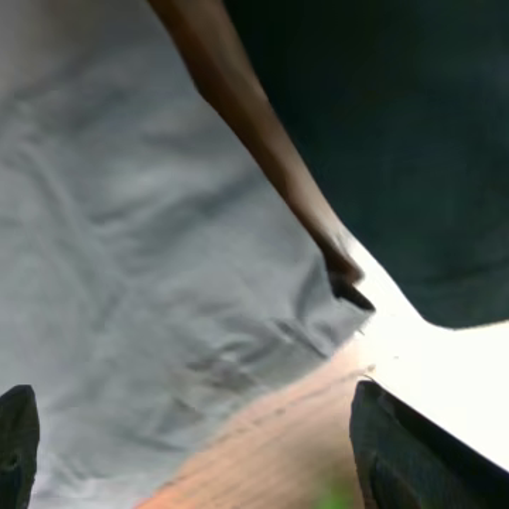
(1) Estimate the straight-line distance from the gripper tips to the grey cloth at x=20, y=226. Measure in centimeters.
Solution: Roughly 9.7 cm.
